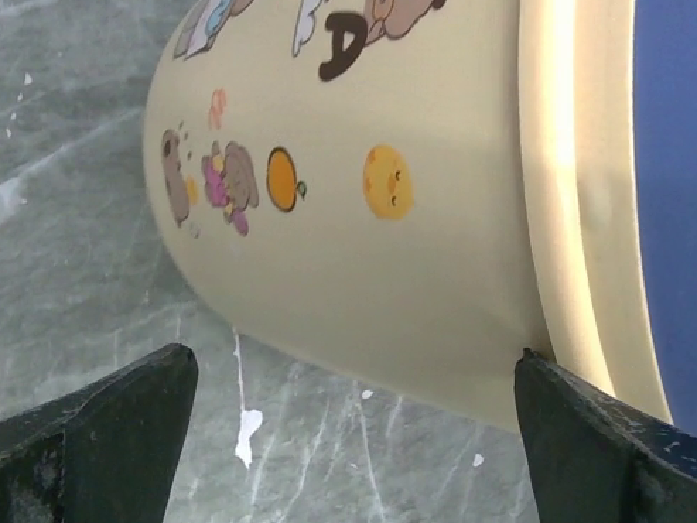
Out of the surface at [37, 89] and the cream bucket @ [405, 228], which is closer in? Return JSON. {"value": "cream bucket @ [405, 228]"}
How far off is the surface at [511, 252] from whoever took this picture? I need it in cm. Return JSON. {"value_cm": 12.3}
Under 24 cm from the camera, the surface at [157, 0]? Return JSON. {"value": false}
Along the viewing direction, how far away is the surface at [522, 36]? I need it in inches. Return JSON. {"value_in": 4.4}
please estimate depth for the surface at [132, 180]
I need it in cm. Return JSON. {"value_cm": 34.5}
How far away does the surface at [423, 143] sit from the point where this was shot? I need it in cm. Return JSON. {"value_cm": 13.3}
